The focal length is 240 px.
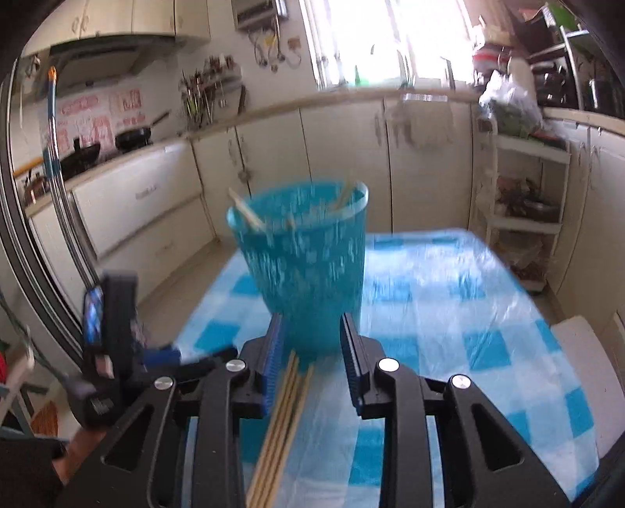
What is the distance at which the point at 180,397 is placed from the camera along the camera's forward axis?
0.206 feet

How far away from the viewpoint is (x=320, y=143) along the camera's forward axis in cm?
97.4

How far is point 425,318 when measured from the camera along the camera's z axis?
268 mm

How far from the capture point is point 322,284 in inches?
7.59

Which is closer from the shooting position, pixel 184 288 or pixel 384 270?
pixel 384 270

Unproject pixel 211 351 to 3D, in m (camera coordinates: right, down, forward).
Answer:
(-0.130, 0.114, 0.275)

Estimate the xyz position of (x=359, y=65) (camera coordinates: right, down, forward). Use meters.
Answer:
(0.300, -1.248, 1.131)

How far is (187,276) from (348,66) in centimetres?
166.9

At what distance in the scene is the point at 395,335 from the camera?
258 mm

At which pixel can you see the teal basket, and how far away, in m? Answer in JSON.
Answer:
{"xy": [308, 266], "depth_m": 0.180}

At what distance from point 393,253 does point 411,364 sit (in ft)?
0.718

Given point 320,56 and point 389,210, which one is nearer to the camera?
point 389,210

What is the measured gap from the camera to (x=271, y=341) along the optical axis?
0.094 meters

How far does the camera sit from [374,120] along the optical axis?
840mm

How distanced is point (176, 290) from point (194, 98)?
4.714ft

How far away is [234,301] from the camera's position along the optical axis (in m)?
0.355

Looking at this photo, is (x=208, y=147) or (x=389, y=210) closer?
(x=389, y=210)

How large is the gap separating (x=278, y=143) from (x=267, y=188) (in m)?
0.251
